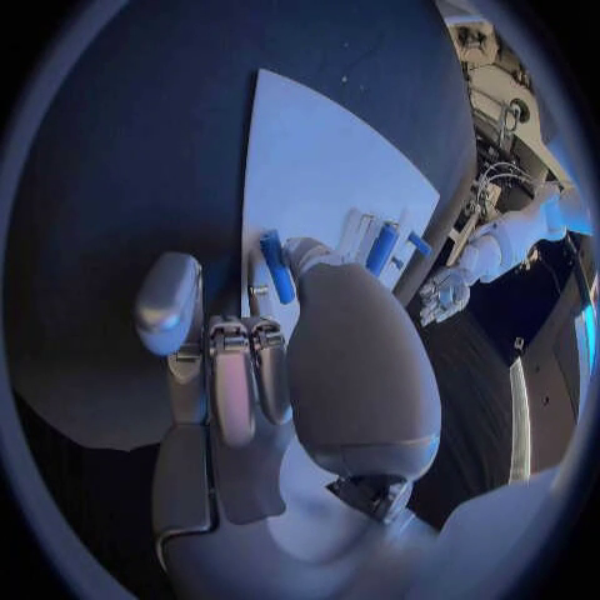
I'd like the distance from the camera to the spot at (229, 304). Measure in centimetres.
Depth: 15 centimetres.

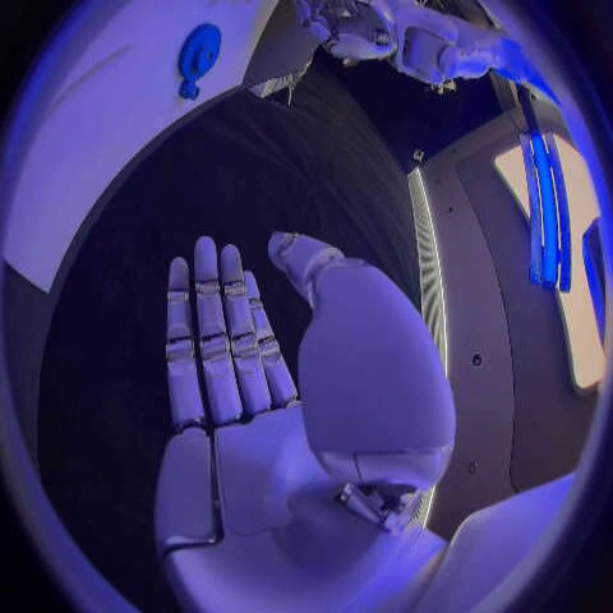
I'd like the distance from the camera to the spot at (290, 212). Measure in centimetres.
Depth: 76 centimetres.

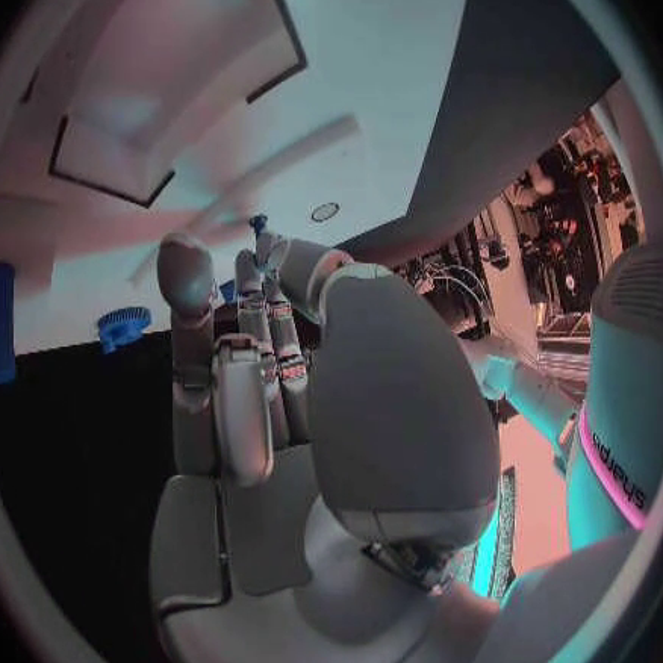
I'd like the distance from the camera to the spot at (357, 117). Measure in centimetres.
Depth: 8 centimetres.

